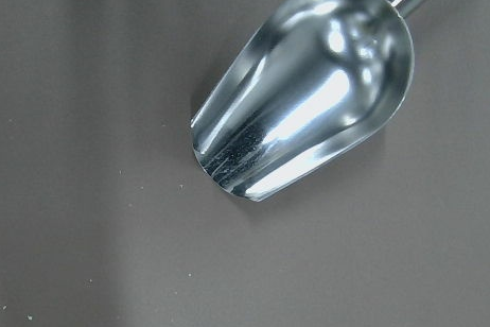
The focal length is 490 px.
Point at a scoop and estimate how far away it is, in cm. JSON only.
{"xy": [311, 84], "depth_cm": 31.3}
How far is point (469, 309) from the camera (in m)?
0.350
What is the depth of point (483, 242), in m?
0.345
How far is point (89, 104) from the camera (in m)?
0.337
